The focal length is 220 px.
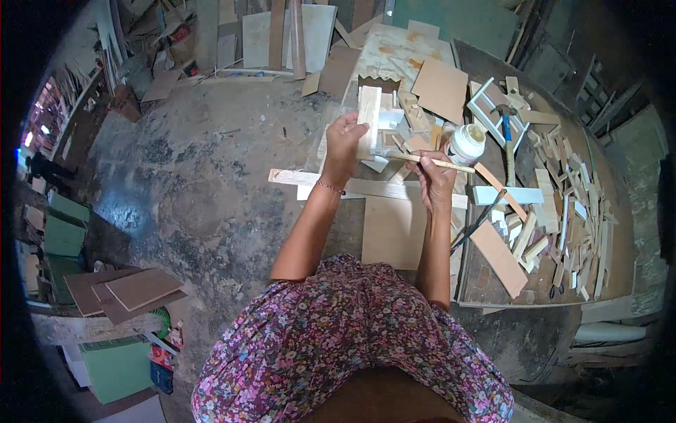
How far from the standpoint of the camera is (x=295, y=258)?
1.057 ft

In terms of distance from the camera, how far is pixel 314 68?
1762 mm

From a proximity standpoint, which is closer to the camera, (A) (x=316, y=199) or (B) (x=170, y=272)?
(A) (x=316, y=199)

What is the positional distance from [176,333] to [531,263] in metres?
2.439

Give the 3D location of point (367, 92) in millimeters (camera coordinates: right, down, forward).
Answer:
(42, -220, 362)

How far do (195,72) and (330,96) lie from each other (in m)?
2.202

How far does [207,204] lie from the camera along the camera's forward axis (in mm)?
1500

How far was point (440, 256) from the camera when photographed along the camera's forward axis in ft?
1.178

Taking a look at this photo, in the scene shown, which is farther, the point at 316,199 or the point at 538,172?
the point at 538,172

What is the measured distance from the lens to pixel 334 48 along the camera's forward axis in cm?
176.8

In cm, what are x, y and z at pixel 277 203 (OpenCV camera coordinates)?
(-47.7, -4.4, 146.8)

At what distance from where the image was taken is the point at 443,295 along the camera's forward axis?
348mm

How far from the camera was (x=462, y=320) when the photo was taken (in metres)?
1.255

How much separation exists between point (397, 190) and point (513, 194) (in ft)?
1.224

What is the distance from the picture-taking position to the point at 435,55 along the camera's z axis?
31.23 inches

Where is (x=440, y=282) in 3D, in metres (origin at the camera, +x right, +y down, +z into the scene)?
(0.172, 0.132, 0.353)

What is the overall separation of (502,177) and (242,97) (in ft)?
7.331

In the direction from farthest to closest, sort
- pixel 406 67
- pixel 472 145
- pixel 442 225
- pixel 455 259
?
pixel 406 67 → pixel 455 259 → pixel 472 145 → pixel 442 225

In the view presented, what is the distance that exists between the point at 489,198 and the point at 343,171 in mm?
438

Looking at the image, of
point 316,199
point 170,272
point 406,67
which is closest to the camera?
point 316,199

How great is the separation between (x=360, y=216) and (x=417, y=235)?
0.500ft

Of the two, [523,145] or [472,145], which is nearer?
[472,145]

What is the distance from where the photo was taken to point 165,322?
1.204 m
